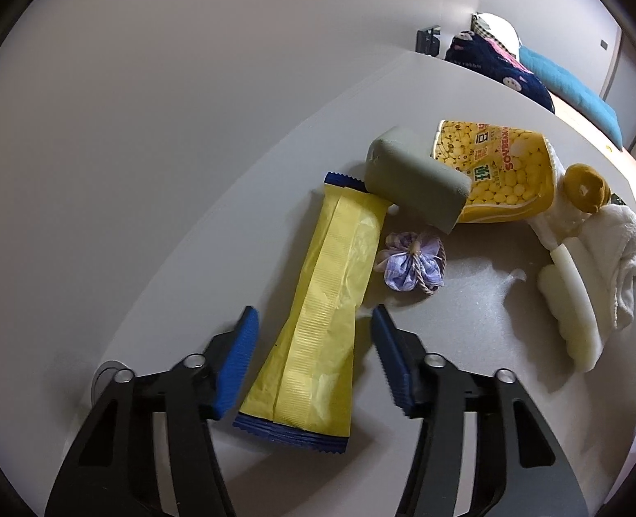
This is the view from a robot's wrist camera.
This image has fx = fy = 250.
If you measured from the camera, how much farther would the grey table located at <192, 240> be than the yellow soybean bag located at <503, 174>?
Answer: roughly 4.5 cm
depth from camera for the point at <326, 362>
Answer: roughly 9.5 cm
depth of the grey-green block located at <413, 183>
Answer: roughly 12.1 cm
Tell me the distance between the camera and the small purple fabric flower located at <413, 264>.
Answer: roughly 12.0 cm
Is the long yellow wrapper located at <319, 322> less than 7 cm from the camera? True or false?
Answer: false
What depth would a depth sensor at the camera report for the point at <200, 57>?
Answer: roughly 9.6 cm
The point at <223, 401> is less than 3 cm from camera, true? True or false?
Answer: false
